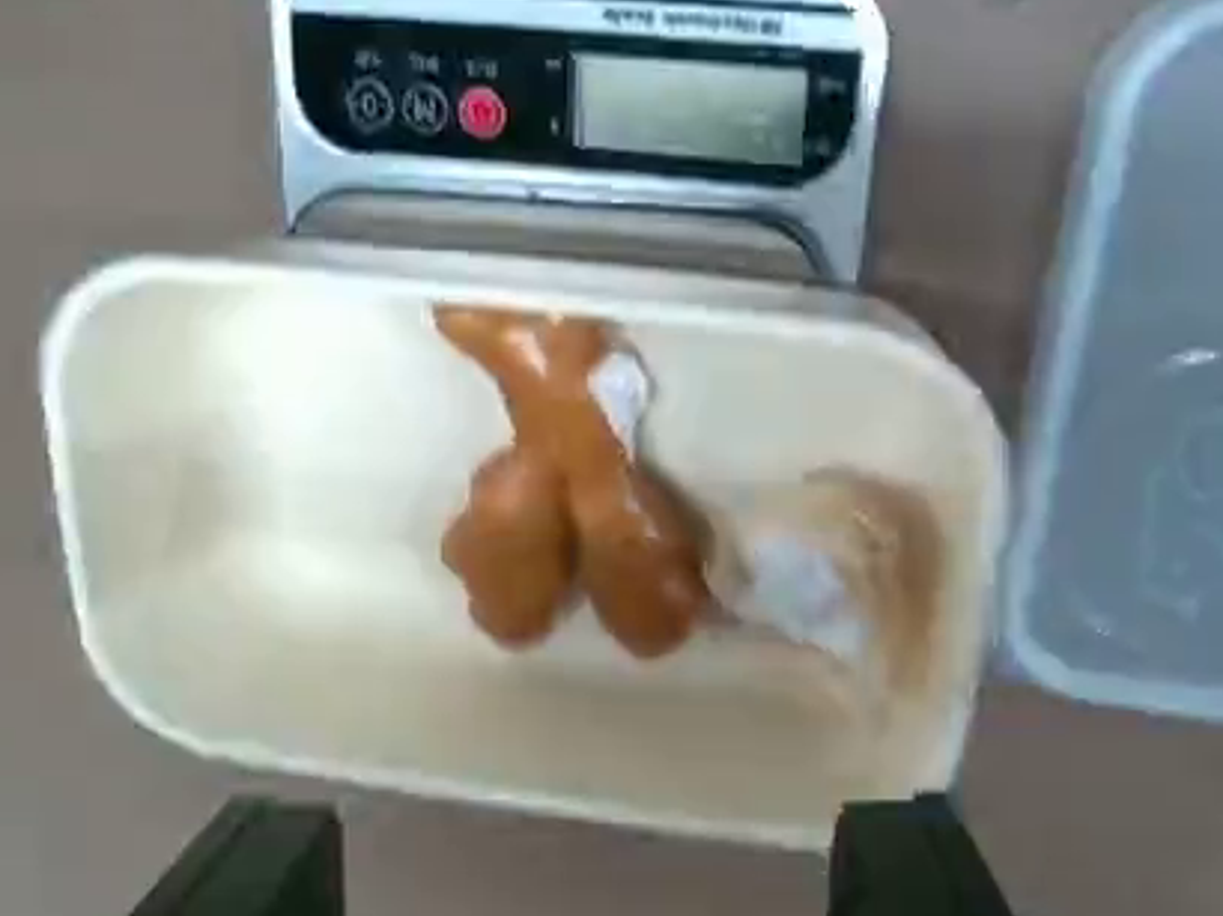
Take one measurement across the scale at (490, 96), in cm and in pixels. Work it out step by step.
Real size ≈ 14.7 cm
Edges: (275, 72), (875, 125)
Size in pixels = sqrt((875 - 275)^2 + (125 - 72)^2) = 602 px
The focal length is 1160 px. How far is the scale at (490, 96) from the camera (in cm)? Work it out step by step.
Depth = focal length * real size / size in pixels = 1160 * 14.7 / 602 = 28.3 cm
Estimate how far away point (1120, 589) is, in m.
0.320
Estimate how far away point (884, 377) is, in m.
0.256
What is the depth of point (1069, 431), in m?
0.306
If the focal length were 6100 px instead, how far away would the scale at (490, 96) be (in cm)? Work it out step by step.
Depth = focal length * real size / size in pixels = 6100 * 14.7 / 602 = 149.0 cm
